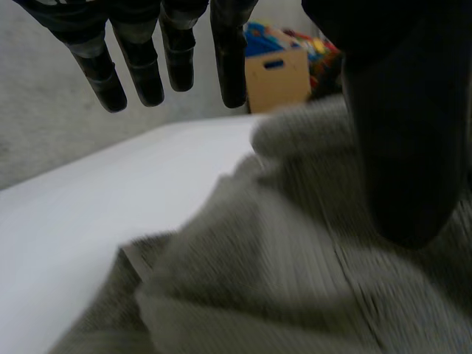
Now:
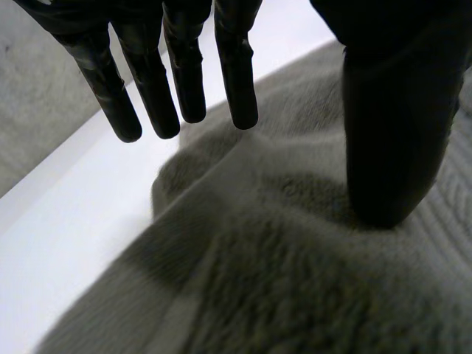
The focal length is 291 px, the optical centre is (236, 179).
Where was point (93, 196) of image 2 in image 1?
out of view
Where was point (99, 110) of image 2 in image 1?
[6, 189]
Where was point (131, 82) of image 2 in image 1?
[61, 167]
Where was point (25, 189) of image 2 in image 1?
out of view
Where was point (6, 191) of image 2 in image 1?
out of view
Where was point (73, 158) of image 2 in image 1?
out of view
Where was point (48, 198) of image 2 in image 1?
out of view
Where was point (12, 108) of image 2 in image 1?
out of view
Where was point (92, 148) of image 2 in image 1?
out of view
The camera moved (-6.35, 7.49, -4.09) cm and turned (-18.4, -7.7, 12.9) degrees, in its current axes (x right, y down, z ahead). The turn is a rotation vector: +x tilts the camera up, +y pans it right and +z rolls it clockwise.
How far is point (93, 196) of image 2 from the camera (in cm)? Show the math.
Match in image 1: out of view, so can't triangulate
Depth ~ 32.1 cm
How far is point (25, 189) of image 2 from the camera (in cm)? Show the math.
Match in image 1: out of view, so can't triangulate
Depth ~ 45.2 cm
